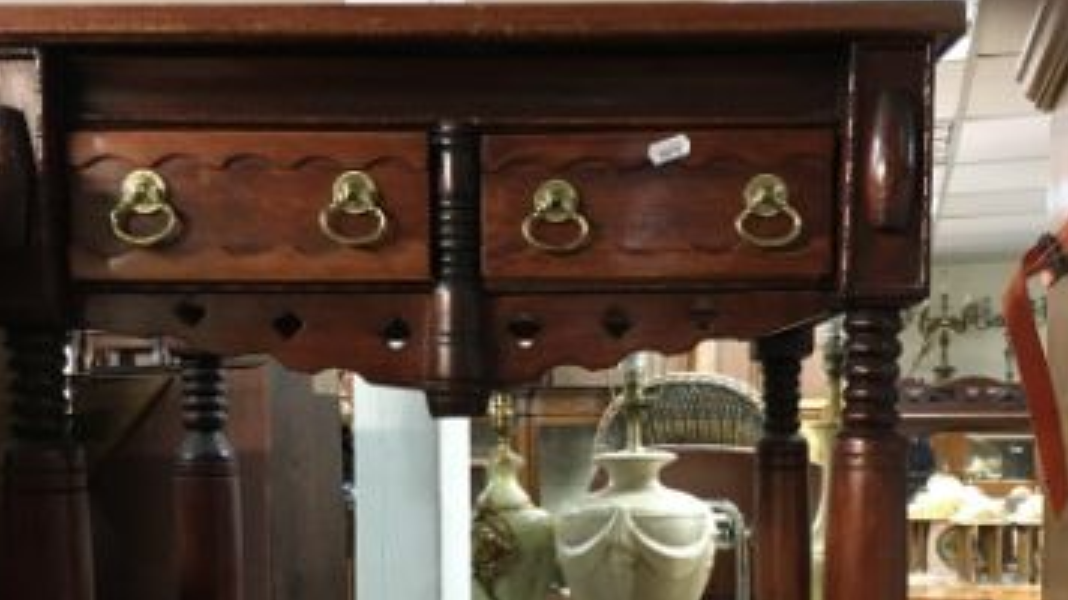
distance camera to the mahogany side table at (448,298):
1.36 m
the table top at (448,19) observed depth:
1.32 m
